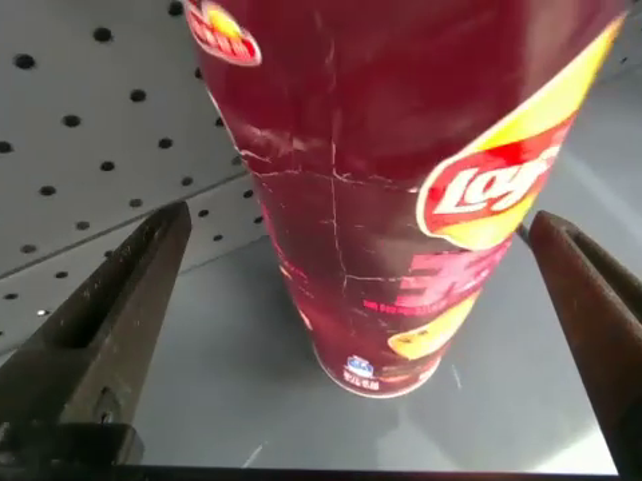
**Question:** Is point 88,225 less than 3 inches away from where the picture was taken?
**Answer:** No

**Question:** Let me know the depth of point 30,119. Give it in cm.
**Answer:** Approx. 13.2 centimetres

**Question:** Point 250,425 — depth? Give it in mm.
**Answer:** Approx. 197 millimetres

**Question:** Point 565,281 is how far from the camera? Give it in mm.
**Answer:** Approx. 104 millimetres

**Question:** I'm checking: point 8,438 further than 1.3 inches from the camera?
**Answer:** Yes

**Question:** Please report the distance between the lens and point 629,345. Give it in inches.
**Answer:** Approx. 3.2 inches

